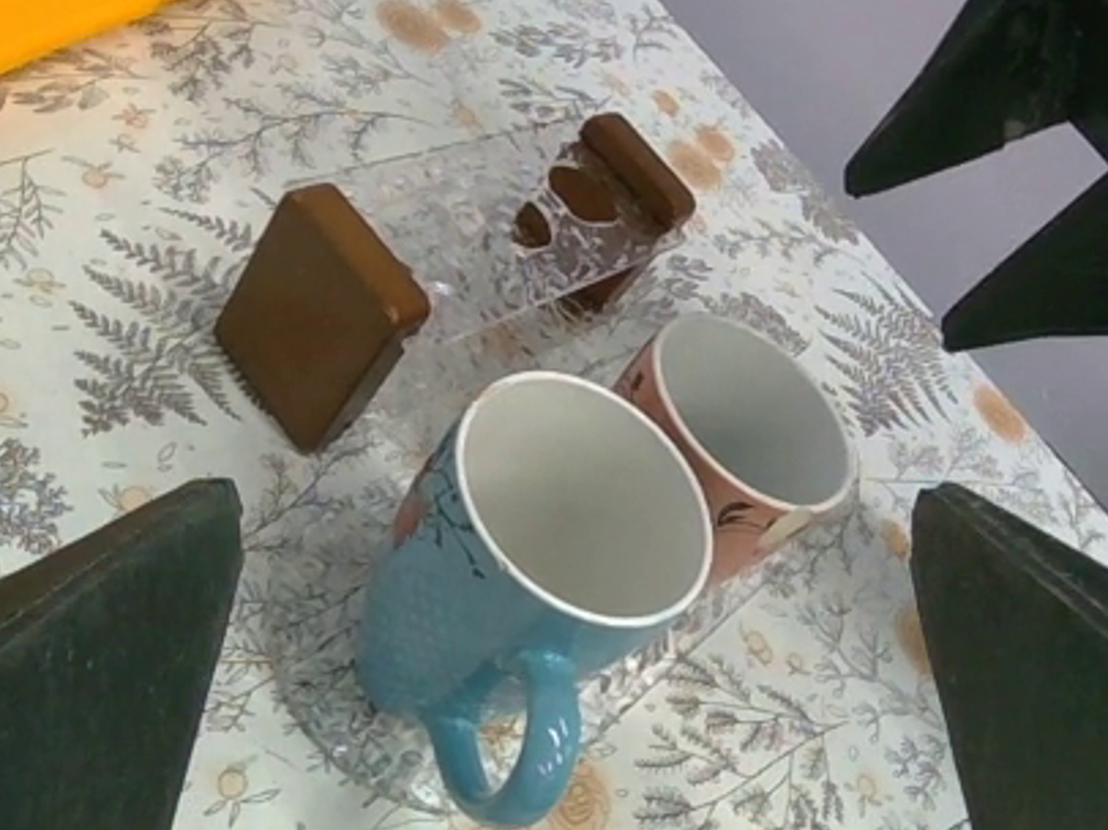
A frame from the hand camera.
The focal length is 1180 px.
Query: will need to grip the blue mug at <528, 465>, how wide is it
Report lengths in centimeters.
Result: 7.1
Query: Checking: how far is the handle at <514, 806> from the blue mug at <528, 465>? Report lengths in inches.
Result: 4.2
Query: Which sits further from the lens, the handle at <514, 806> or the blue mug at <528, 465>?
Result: blue mug
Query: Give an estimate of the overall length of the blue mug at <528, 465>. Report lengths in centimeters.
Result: 11.1
